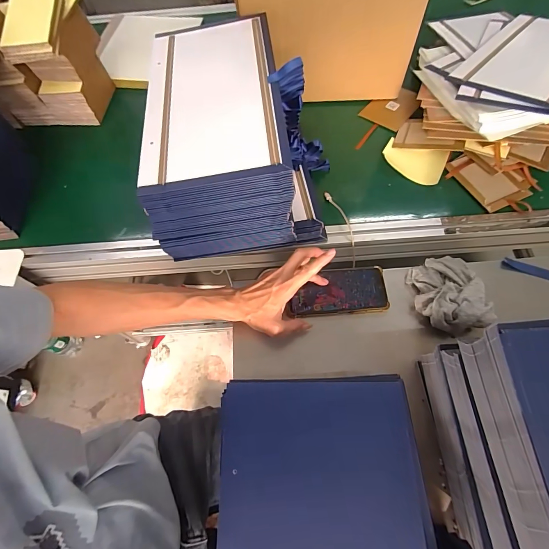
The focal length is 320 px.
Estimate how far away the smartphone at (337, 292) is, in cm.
54.4
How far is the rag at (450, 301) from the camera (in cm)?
51.9
